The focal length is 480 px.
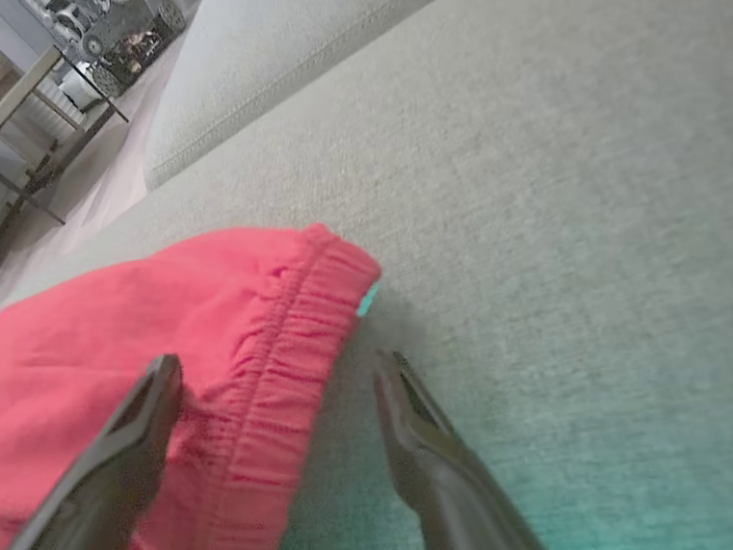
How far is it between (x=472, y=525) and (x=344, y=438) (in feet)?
0.22

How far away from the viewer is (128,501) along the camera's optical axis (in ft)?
0.22

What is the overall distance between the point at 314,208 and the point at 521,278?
0.320 feet

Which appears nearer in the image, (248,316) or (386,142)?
(248,316)

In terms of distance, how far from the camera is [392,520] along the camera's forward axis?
0.368ft

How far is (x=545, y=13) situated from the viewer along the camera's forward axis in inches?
8.30

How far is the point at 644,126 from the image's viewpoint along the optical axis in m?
0.15

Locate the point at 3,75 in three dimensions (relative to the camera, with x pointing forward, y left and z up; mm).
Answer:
(2504, 2079, 1180)

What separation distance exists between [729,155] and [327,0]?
1.445ft

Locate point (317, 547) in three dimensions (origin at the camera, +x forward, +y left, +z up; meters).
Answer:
(0.115, 0.012, -0.070)

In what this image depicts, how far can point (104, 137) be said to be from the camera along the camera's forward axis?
2.44 m

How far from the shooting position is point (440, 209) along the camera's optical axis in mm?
167

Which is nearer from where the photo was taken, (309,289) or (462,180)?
(309,289)

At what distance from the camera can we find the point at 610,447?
4.07 inches

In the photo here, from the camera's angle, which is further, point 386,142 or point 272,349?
point 386,142

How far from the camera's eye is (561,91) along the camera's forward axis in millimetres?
174

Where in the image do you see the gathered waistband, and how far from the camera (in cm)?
(270,398), 10.2 cm

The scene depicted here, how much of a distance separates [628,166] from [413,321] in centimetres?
6.8
